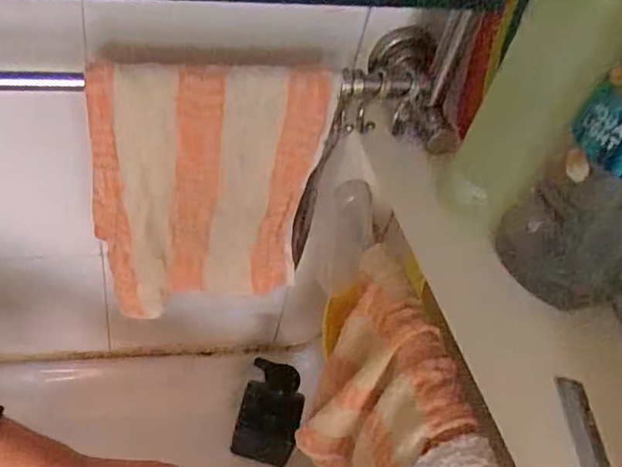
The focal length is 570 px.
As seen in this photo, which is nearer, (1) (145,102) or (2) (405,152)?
(1) (145,102)

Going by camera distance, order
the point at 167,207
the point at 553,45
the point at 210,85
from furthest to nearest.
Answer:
the point at 167,207, the point at 210,85, the point at 553,45

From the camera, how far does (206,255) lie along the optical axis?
1.562 ft

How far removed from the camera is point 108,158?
38.1 centimetres

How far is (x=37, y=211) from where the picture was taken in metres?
0.480

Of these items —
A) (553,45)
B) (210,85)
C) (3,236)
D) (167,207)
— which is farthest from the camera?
(3,236)

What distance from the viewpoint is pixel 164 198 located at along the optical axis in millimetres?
409

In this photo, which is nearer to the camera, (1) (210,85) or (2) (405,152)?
(1) (210,85)

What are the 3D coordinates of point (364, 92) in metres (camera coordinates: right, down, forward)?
(0.030, -0.088, 0.405)

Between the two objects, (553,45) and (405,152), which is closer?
(553,45)

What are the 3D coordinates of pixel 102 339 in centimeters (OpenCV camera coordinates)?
(-24.2, 12.1, 62.5)

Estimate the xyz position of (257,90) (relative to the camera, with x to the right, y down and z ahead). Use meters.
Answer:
(-0.037, -0.087, 0.374)

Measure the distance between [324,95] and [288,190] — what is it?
7.8cm

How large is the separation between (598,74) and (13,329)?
1.821 ft

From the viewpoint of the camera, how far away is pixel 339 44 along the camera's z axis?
18.06 inches

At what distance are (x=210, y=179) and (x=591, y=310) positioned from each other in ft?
0.819

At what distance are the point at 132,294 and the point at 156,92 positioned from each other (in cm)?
16.3

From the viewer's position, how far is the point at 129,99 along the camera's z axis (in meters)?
0.368

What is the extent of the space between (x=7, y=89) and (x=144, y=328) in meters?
0.355

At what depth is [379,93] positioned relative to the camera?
41.0 cm

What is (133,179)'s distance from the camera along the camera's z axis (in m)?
0.399

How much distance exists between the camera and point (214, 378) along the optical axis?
669 mm

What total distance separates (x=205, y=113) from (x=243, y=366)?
14.86 inches
